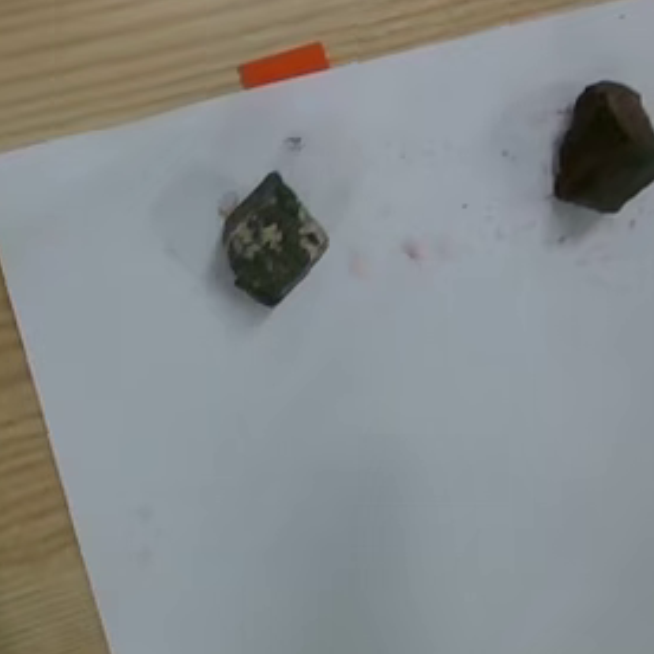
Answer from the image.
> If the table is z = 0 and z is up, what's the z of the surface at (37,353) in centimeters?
0.0 centimeters
